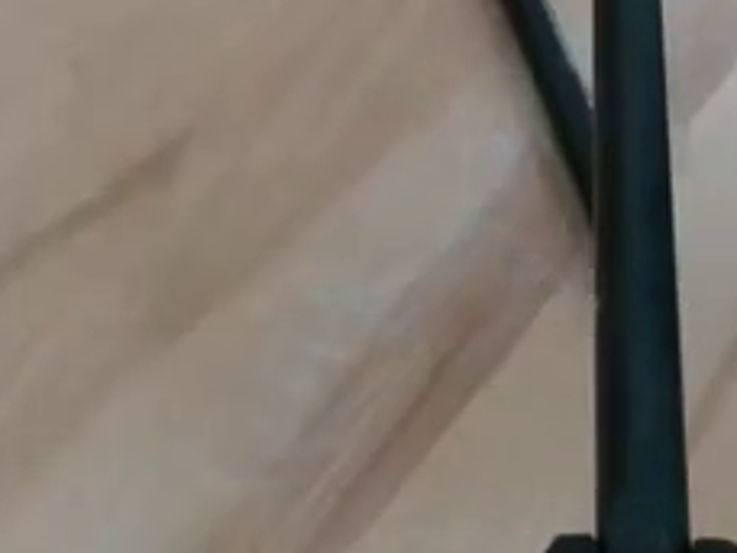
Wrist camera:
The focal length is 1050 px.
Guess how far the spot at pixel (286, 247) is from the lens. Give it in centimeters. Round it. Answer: 20 cm
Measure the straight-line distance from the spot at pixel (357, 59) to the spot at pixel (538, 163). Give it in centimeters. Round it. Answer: 5 cm
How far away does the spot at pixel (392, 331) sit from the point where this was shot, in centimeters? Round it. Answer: 20 cm
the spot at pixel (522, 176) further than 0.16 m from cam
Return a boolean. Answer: true
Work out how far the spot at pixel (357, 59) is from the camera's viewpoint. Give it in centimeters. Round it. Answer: 22 cm
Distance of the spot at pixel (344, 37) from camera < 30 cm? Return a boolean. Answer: true
